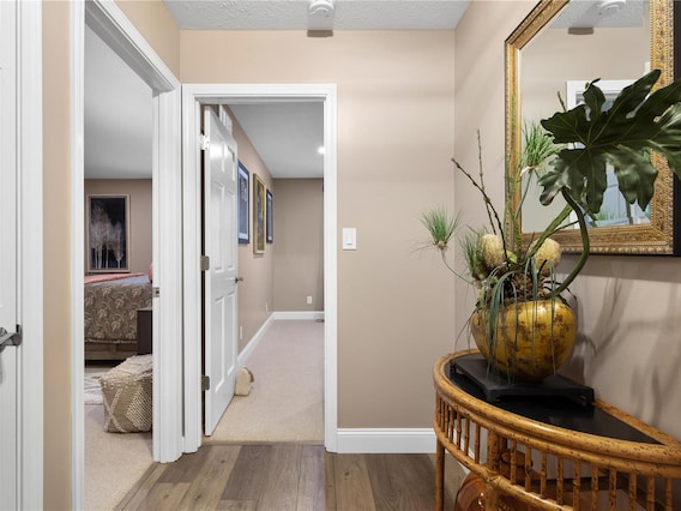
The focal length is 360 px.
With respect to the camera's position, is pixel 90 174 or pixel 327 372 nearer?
pixel 327 372

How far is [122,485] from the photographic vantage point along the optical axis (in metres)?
1.74

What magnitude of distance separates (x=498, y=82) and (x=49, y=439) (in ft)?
7.07

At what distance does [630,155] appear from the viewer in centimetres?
65

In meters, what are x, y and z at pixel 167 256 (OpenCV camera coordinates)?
(-0.94, 0.00, 1.91)

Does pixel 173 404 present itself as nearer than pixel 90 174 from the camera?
Yes

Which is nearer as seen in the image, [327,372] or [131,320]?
[327,372]

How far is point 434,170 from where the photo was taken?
6.85 feet

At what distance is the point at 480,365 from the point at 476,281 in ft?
0.86

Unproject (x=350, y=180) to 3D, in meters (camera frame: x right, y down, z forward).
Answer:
(0.06, -0.43, 2.07)

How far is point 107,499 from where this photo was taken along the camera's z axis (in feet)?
5.38

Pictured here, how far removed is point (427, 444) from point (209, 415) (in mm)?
1309

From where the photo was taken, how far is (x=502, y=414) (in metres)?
0.84

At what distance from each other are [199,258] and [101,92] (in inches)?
83.5

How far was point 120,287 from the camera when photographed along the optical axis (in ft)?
11.7

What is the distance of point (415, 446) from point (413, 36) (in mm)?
2367

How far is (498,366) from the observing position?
3.23 feet

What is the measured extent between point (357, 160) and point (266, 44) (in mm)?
841

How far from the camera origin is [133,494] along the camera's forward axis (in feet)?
5.50

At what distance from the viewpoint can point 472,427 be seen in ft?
5.94

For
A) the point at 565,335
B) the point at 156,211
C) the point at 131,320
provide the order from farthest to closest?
the point at 131,320
the point at 156,211
the point at 565,335

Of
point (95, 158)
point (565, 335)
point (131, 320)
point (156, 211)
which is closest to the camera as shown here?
point (565, 335)

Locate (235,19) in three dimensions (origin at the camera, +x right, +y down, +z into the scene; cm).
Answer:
(-58, -130, 195)
